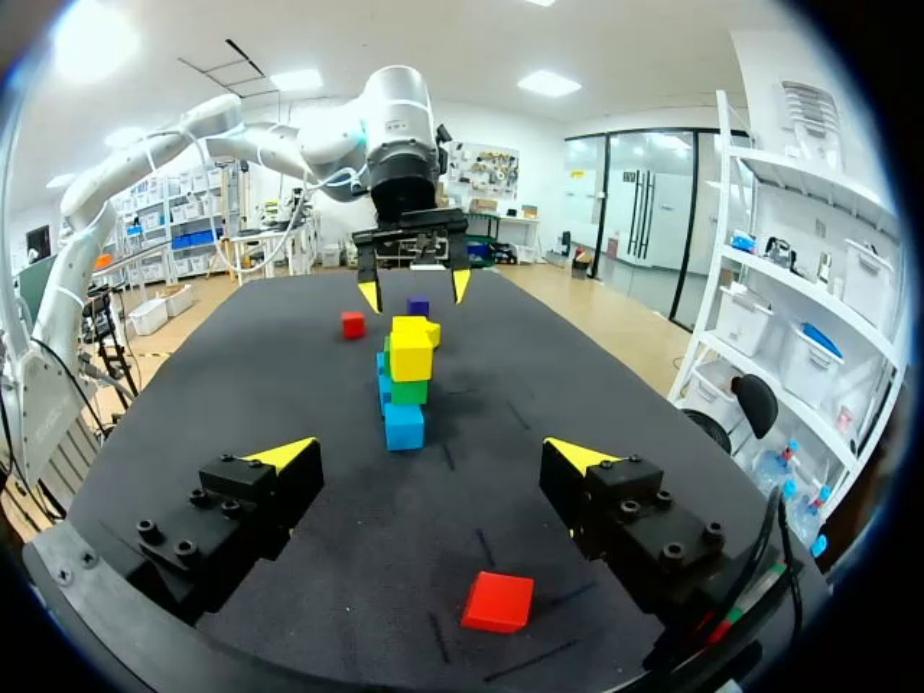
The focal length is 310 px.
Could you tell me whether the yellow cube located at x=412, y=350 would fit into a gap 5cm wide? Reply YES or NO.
YES
